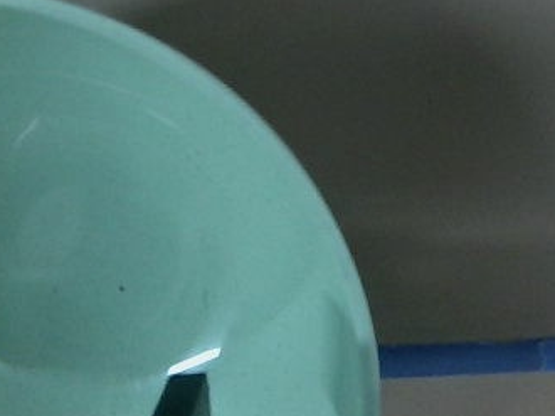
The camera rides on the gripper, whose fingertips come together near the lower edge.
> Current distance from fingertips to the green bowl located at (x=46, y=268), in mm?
The gap is 98 millimetres.
